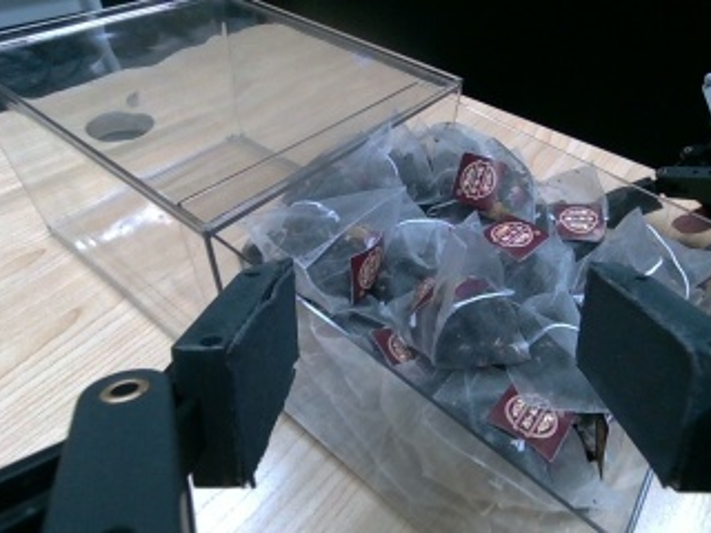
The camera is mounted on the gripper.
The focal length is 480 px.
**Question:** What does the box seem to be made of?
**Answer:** Clear plastic

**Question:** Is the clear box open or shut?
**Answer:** Open

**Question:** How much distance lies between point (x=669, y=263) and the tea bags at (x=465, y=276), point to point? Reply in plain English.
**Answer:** 0.093 m

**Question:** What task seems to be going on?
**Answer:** Picking up a tea bag

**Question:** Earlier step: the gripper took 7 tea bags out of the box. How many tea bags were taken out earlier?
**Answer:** The gripper took out 7 tea bags earlier.

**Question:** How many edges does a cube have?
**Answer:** Twelve edges

